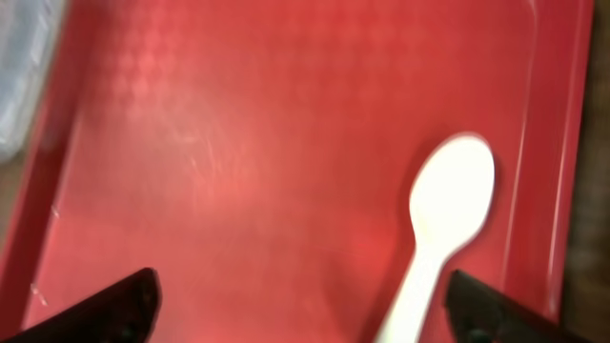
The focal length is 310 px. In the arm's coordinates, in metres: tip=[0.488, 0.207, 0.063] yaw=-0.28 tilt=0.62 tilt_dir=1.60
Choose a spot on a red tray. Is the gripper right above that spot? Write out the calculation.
Red tray: pixel (246, 118)
Spot straight below the gripper: (330, 258)
Gap right in the picture ≈ -0.050 m
Gap up in the picture ≈ 0.079 m
Picture right, in the arm's axes = (cos(yaw), sin(yaw)) = (cos(-0.28), sin(-0.28)) = (0.961, -0.276)
Picture up, in the arm's axes = (-sin(yaw), cos(yaw)) = (0.276, 0.961)
Move = gap right · picture right + gap up · picture up = -0.050 · (0.961, -0.276) + 0.079 · (0.276, 0.961) = (-0.026, 0.090) m
New position = tip + move = (0.488, 0.207) + (-0.026, 0.090) = (0.462, 0.297) m
Distance to move = √((-0.026)² + 0.090²) = 0.094 m
Lined up (within 0.02 m)? 0.094 ≥ 0.02, so no
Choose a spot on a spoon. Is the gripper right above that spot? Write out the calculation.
Spoon: pixel (452, 191)
Spot straight below the gripper: (330, 258)
Gap right in the picture ≈ 0.059 m
Gap up in the picture ≈ 0.034 m
Picture right, in the arm's axes = (cos(yaw), sin(yaw)) = (cos(-0.28), sin(-0.28)) = (0.961, -0.276)
Picture up, in the arm's axes = (-sin(yaw), cos(yaw)) = (0.276, 0.961)
Move = gap right · picture right + gap up · picture up = 0.059 · (0.961, -0.276) + 0.034 · (0.276, 0.961) = (0.066, 0.016) m
New position = tip + move = (0.488, 0.207) + (0.066, 0.016) = (0.554, 0.223) m
Distance to move = √(0.066² + 0.016²) = 0.068 m
Lined up (within 0.02 m)? 0.068 ≥ 0.02, so no
